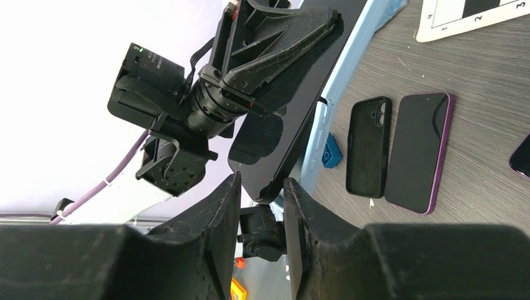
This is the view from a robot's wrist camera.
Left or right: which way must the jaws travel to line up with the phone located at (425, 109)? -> right
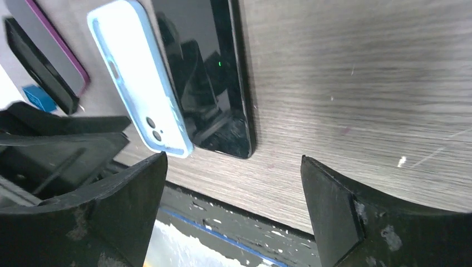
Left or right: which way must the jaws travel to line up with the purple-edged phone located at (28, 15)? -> left
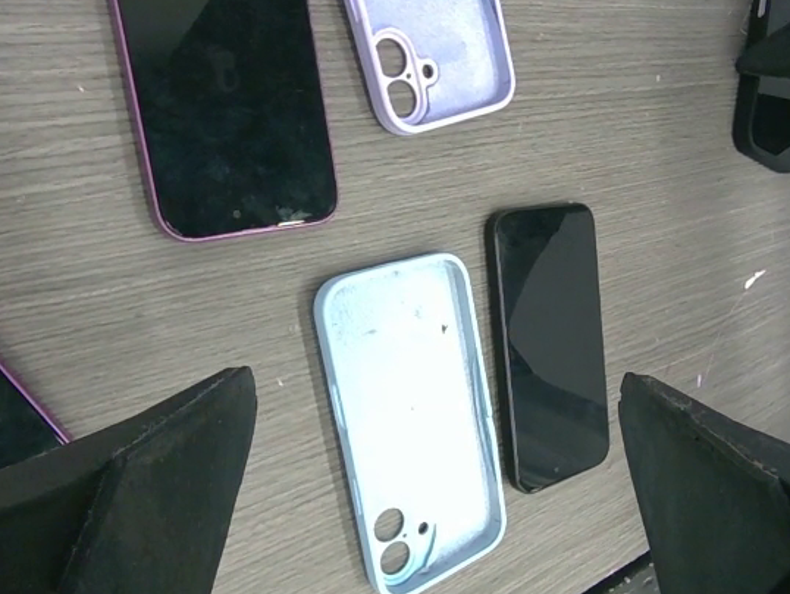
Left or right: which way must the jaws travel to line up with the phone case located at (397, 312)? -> left
